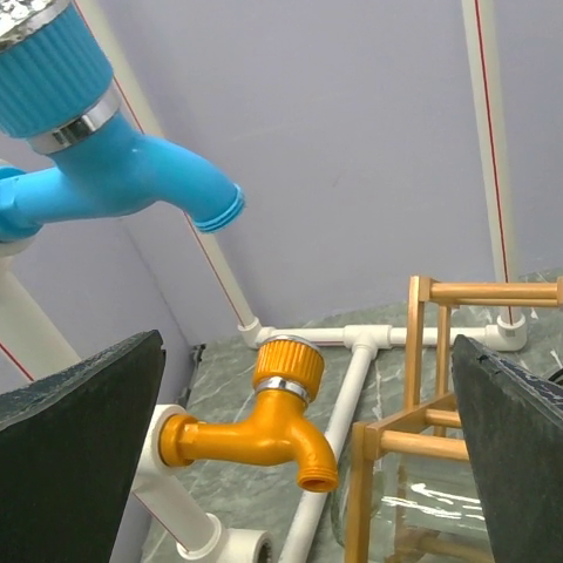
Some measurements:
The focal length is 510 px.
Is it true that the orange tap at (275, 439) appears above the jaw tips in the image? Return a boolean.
False.
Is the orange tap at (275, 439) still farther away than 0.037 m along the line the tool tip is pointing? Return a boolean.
false
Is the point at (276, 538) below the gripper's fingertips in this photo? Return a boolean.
True.
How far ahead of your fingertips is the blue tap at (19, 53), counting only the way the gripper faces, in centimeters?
4.2 cm along the approach axis.
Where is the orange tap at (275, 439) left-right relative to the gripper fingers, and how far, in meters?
Around 0.020 m left.
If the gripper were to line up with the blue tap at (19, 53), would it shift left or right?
It's left for the blue tap at (19, 53).
